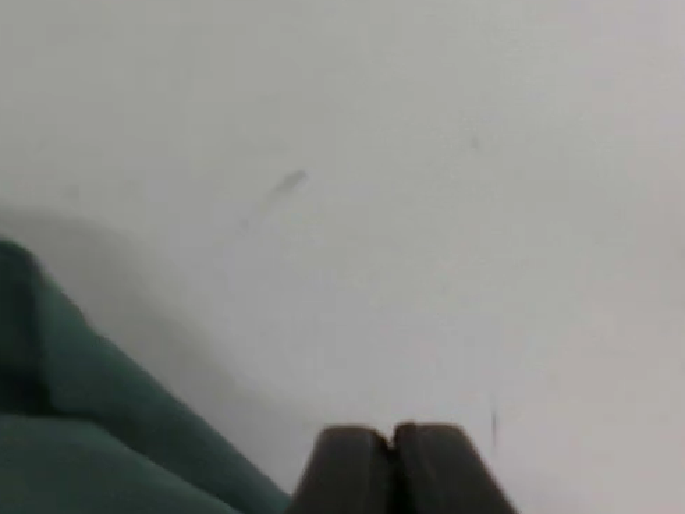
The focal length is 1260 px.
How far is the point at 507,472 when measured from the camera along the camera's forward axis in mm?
174

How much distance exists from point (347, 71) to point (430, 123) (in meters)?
0.019

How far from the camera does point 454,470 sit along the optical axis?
104 mm

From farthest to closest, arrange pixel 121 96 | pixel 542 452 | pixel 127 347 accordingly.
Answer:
pixel 121 96 > pixel 127 347 > pixel 542 452

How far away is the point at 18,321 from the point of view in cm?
20.3

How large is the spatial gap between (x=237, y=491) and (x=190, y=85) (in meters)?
0.075

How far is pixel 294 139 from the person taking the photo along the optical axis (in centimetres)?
21.0

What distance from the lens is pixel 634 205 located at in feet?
0.625

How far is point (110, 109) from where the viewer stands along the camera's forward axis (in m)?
0.222

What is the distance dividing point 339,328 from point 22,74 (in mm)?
82

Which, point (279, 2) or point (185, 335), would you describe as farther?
point (279, 2)

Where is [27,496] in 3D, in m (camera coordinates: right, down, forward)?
(-0.045, 0.034, 0.184)

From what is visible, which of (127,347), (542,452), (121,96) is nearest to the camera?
(542,452)

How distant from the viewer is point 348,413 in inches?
7.28

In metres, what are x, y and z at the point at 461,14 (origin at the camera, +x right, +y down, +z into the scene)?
(0.020, -0.041, 0.213)

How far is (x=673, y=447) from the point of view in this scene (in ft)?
0.567

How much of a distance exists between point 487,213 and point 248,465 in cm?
5.3

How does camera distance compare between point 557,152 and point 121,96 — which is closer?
point 557,152

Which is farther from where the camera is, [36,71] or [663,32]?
[36,71]

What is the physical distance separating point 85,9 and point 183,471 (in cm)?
9.5

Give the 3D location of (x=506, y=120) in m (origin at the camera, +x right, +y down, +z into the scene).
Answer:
(0.026, -0.022, 0.202)

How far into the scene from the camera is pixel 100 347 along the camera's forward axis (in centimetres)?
19.6

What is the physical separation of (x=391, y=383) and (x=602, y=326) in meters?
0.032
